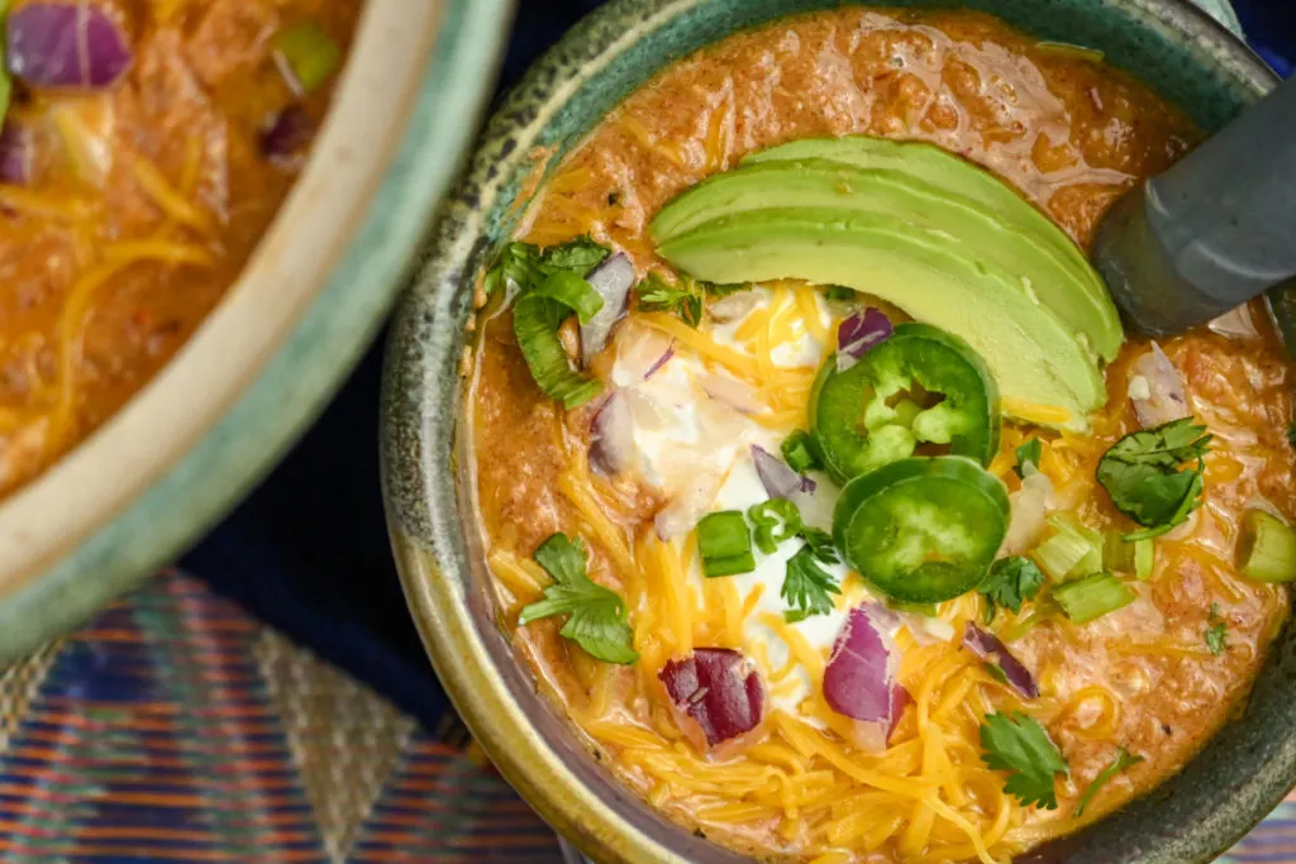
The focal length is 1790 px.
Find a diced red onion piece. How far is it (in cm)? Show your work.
Location: (862, 668)
Edges: (862, 719), (865, 604)
Size in pixels = √((865 − 862)² + (719 − 604)²) = 115 px
Physical size ≈ 1.8 cm
Depth = focal length × physical size / size in pixels = 1790 × 1.8 / 115 = 28.0 cm
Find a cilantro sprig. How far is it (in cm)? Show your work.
Location: (581, 604)
Edges: (541, 544), (625, 664)
Size in pixels = √((625 − 541)² + (664 − 544)²) = 146 px
Physical size ≈ 2.2 cm
Depth = focal length × physical size / size in pixels = 1790 × 2.2 / 146 = 27.0 cm
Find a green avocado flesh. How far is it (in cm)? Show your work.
Location: (913, 254)
Edges: (699, 184), (1119, 332)
Size in pixels = √((1119 − 699)² + (332 − 184)²) = 445 px
Physical size ≈ 6.6 cm
Depth = focal length × physical size / size in pixels = 1790 × 6.6 / 445 = 26.5 cm
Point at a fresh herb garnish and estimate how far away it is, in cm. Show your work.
Location: (549, 308)
Edges: (535, 247), (565, 407)
Size in pixels = √((565 − 535)² + (407 − 247)²) = 163 px
Physical size ≈ 2.4 cm
Depth = focal length × physical size / size in pixels = 1790 × 2.4 / 163 = 26.4 cm
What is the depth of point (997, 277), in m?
0.263
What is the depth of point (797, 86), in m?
0.269
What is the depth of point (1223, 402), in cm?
28.1
